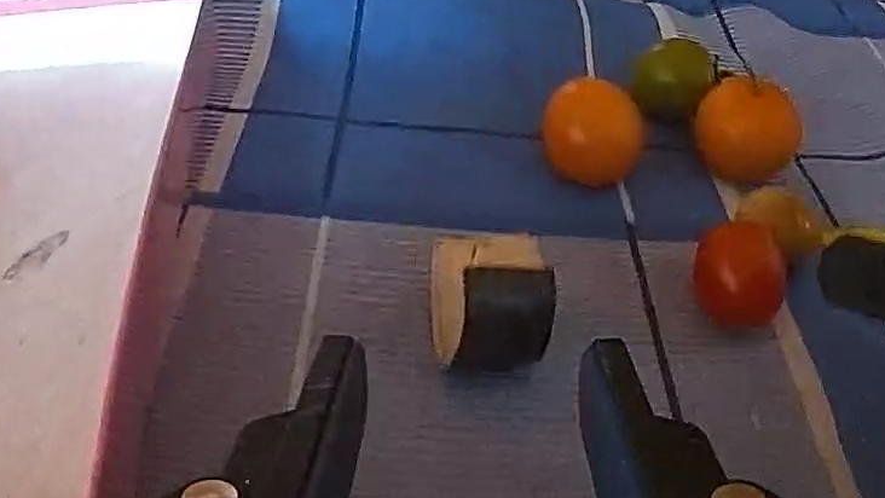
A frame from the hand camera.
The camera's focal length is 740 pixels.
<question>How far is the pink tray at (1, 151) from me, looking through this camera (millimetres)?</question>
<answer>It's roughly 219 mm from the lens.</answer>
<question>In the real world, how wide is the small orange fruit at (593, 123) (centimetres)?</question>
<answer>Around 3.4 cm across.</answer>
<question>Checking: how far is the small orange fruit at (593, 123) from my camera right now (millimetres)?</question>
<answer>It's about 234 mm away.</answer>
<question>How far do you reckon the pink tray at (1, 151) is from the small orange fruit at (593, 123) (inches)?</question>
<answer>I get 7.9 in.</answer>
